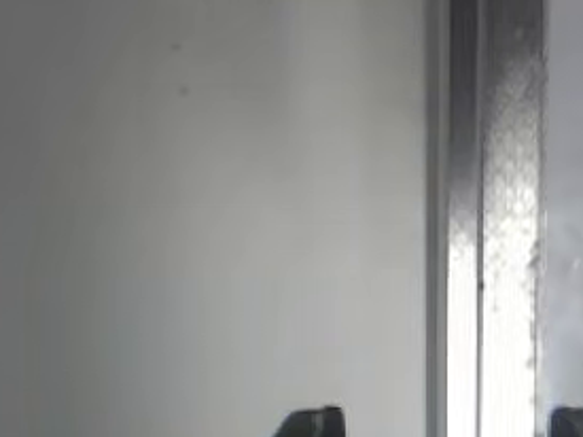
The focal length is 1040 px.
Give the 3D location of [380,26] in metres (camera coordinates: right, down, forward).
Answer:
(0.015, -0.033, 0.180)

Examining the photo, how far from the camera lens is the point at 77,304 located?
0.196 m

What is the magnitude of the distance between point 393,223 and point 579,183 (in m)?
0.034

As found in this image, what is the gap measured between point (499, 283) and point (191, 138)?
6.1cm

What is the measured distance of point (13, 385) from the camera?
0.657ft

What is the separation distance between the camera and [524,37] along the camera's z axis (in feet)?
0.582

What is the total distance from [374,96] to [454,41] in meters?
0.017

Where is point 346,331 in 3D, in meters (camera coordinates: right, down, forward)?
(0.010, 0.021, 0.194)

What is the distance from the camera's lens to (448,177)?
0.185 m

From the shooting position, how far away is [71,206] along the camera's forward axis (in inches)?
7.53

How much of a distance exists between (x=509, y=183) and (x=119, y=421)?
0.085 meters

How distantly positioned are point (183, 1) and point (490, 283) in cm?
7.4

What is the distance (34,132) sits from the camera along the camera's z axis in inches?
7.41

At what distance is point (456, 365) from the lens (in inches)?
7.61

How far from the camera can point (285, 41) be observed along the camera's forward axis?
7.15 inches

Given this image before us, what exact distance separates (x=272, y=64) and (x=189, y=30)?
1.5 centimetres

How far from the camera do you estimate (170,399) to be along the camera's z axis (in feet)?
0.654

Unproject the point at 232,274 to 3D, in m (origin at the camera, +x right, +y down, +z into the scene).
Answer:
(-0.011, 0.010, 0.193)
